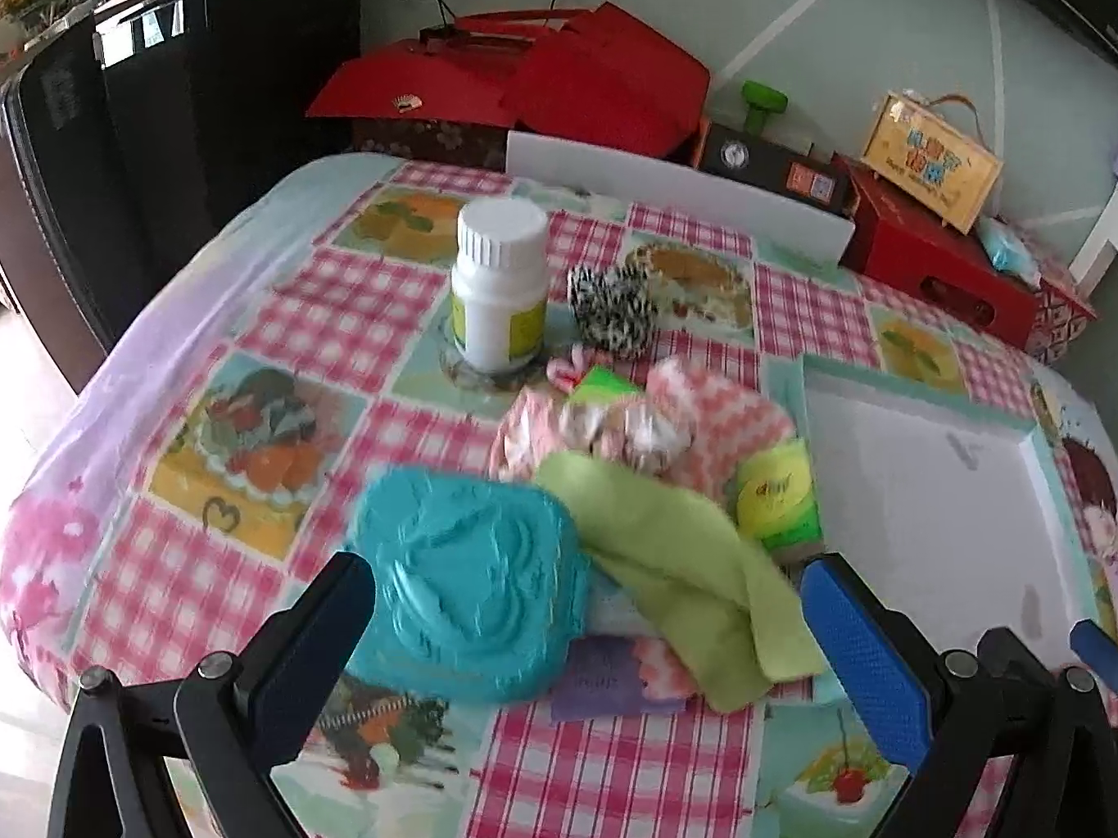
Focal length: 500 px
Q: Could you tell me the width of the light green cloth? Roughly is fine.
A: 52 millimetres
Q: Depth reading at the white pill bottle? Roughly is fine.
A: 258 millimetres
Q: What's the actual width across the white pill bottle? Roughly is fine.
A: 55 millimetres
